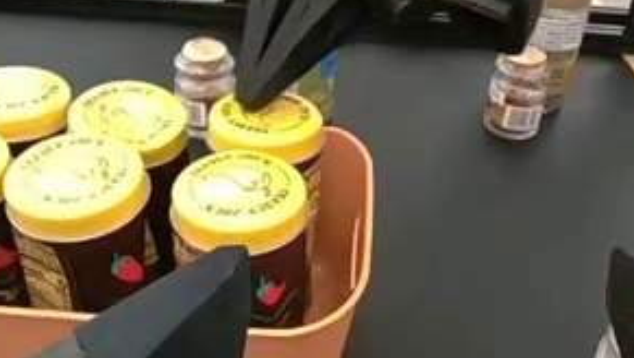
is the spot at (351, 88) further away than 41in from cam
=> No.
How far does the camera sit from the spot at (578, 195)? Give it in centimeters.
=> 45.3cm.
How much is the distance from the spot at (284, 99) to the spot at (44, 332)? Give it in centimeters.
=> 13.3cm.
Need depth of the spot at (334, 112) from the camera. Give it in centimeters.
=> 52.6cm.
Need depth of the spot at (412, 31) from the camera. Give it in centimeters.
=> 64.2cm.
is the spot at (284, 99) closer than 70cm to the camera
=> Yes.
